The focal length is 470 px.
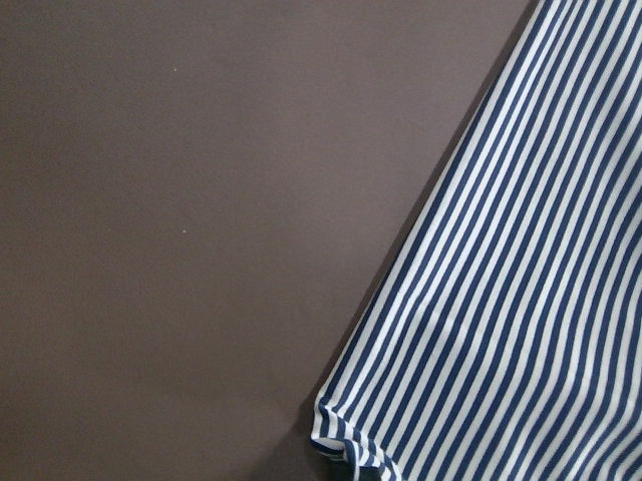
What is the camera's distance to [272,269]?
193mm

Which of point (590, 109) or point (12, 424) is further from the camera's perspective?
point (590, 109)

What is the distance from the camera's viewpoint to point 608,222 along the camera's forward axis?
203mm

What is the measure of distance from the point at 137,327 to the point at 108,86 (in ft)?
0.329

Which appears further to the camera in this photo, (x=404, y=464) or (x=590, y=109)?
(x=590, y=109)

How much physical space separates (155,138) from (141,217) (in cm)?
3.4

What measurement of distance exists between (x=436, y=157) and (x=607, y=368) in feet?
0.372

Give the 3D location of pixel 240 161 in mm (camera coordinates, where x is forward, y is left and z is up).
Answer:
(195, 34, 34)

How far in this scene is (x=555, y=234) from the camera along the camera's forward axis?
0.658 ft

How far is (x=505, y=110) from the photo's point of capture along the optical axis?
20.5 centimetres

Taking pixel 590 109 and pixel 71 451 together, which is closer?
pixel 71 451

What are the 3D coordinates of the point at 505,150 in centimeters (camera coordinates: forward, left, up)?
(20.3, -8.0, 4.0)

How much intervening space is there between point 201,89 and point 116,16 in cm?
4.7

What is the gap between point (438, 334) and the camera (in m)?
0.192

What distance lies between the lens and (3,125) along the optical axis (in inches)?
7.44

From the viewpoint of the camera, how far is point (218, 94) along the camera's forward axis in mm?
197

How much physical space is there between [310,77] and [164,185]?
7.7cm

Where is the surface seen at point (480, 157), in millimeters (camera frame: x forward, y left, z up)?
(202, -69, 37)

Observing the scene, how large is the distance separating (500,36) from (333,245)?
0.121 meters

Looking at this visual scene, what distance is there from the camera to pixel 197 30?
199mm

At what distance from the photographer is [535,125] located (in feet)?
0.674
